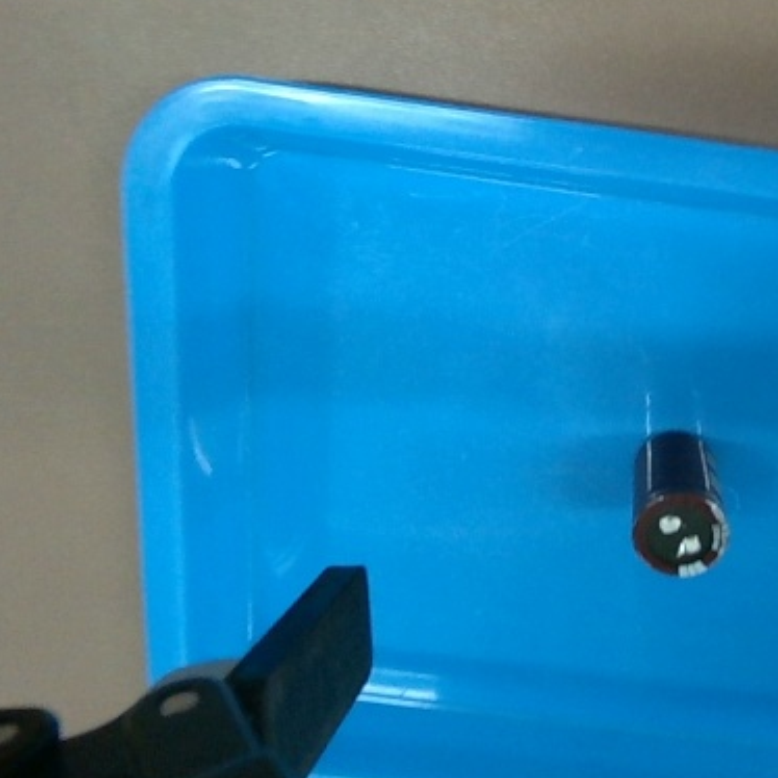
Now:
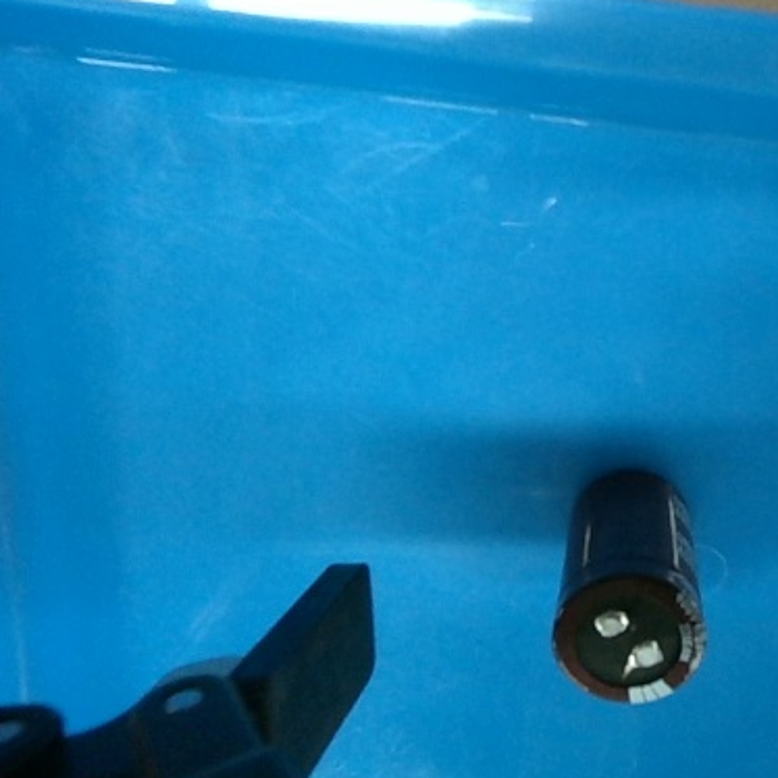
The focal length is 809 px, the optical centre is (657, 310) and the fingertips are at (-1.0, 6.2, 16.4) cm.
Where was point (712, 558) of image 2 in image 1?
[730, 494]
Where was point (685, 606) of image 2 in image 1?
[716, 513]
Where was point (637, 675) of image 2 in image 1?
[685, 557]
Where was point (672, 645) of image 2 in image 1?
[707, 539]
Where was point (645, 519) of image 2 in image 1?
[689, 461]
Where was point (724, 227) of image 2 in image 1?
[745, 273]
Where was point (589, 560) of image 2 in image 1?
[653, 485]
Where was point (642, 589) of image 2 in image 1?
[689, 503]
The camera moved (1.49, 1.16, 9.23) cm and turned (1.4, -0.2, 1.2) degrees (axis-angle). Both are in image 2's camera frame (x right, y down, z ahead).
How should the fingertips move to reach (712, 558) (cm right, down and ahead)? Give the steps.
Same point in image 1: (730, 494)
Lens distortion: small
Without the rotation = (730, 494) rotated by (-1.4, 0.2, -1.2) degrees = (737, 513)
Shift in y = 513 − 558 = -45 px
Pixels from centre = 513 − 310 = 203 px
Depth = (focal length × move down − pixels from centre × move ahead) / shift = (809 × 1.16 − 203 × 9.23) / (-45) = (938.44 − 1873.69) / (-45) = -935.25 / (-45) = 20.8 cm
Right of the camera = (x − centre x) × depth / focal length = (712 − 657) × 20.8 / 809 = 1.4 cm
Down from the camera = (y − centre y) × depth / focal length = (558 − 310) × 20.8 / 809 = 6.4 cm
From the fingertips = (right, down, depth) − fingertips = (1.4, 6.4, 20.8) − (-1.0, 6.2, 16.4) = (2.4, 0.2, 4.4) cm
Between the fingers? no
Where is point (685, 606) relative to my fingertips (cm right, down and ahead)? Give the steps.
Same point in image 1: (716, 513)
Lens distortion: small
Without the rotation = (716, 513) rotated by (-1.4, 0.2, -1.2) degrees = (724, 533)
Shift in y = 533 − 606 = -73 px
Pixels from centre = 533 − 310 = 223 px
Depth = (focal length × move down − pixels from centre × move ahead) / shift = (809 × 1.16 − 223 × 9.23) / (-73) = (938.44 − 2058.29) / (-73) = -1119.85 / (-73) = 15.3 cm
Right of the camera = (x − centre x) × depth / focal length = (685 − 657) × 15.3 / 809 = 0.5 cm
Down from the camera = (y − centre y) × depth / focal length = (606 − 310) × 15.3 / 809 = 5.6 cm
From the fingertips = (right, down, depth) − fingertips = (0.5, 5.6, 15.3) − (-1.0, 6.2, 16.4) = (1.5, -0.6, -1.1) cm
Between the fingers? yes
